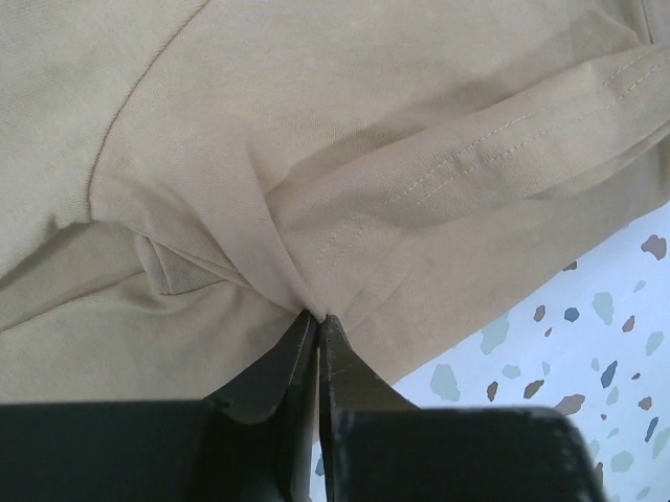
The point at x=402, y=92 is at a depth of 14.8cm.
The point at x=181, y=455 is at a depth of 3.1cm.
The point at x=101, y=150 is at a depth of 11.5cm.
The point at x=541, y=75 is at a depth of 16.6cm.
